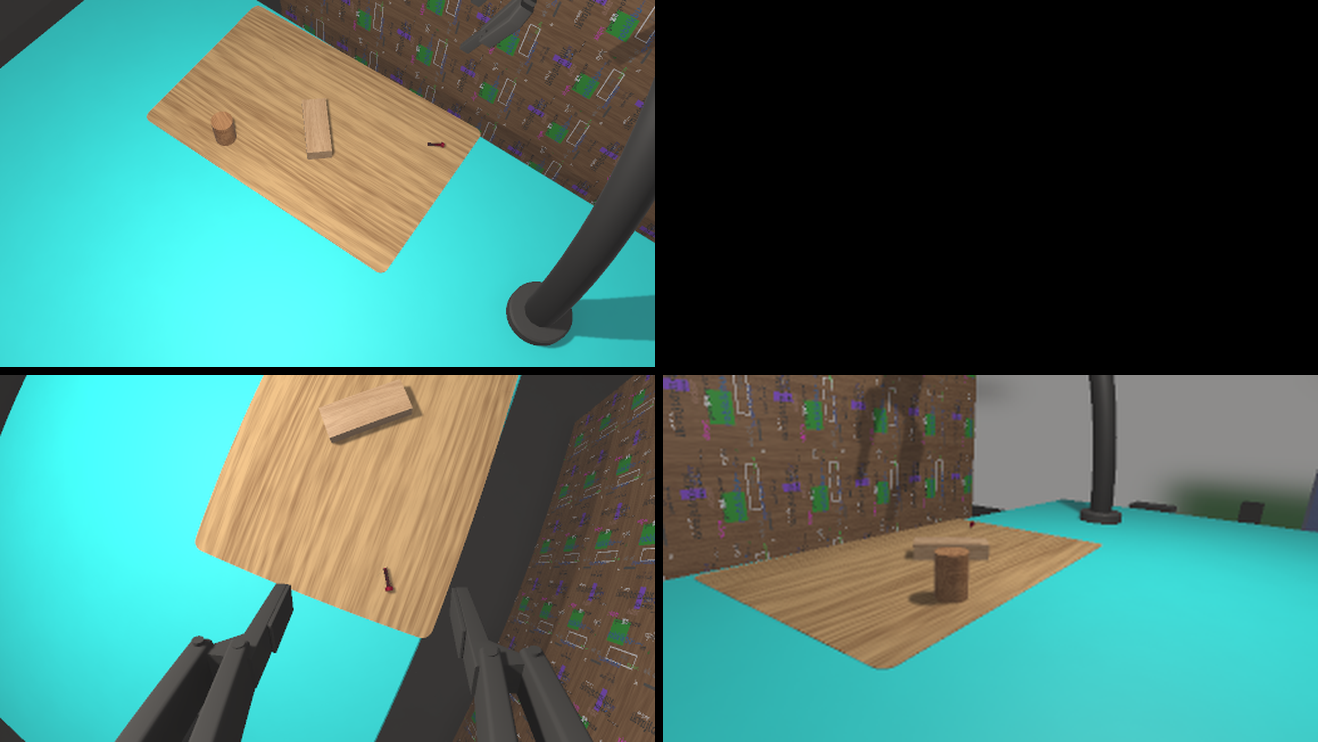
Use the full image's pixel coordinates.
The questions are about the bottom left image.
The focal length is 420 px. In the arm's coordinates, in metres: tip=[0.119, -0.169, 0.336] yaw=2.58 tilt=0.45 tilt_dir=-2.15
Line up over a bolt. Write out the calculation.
Bolt: pixel (387, 580)
Going straight down, the gripper lands at: (382, 576)
Offset right in the picture ≈ 0.006 m
Offset up in the picture ≈ -0.004 m
Picture right, in the arm's axes = (cos(yaw), sin(yaw)) = (cos(2.58), sin(2.58)) = (-0.846, 0.533)
Picture up, in the arm's axes = (-sin(yaw), cos(yaw)) = (-0.533, -0.846)
Move = offset right × picture right + offset up × picture up = 0.006 × (-0.846, 0.533) + (-0.004) × (-0.533, -0.846) = (-0.003, 0.007) m
Target = tip + move = (0.119, -0.169) + (-0.003, 0.007) = (0.116, -0.162) m
Length of the move = √((-0.003)² + 0.007²) = 0.008 m
Lined up before the move (within 0.02 m)? 0.008 < 0.02, so yes
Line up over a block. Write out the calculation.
Block: pixel (365, 410)
Going straight down, the gripper lands at: (382, 576)
Offset right in the picture ≈ -0.024 m
Offset up in the picture ≈ 0.189 m
Picture right, in the arm's axes = (cos(yaw), sin(yaw)) = (cos(2.58), sin(2.58)) = (-0.846, 0.533)
Picture up, in the arm's axes = (-sin(yaw), cos(yaw)) = (-0.533, -0.846)
Move = offset right × picture right + offset up × picture up = -0.024 × (-0.846, 0.533) + 0.189 × (-0.533, -0.846) = (-0.080, -0.173) m
Target = tip + move = (0.119, -0.169) + (-0.080, -0.173) = (0.039, -0.342) m
Length of the move = √((-0.080)² + (-0.173)²) = 0.191 m
Lined up before the move (within 0.02 m)? 0.191 ≥ 0.02, so no
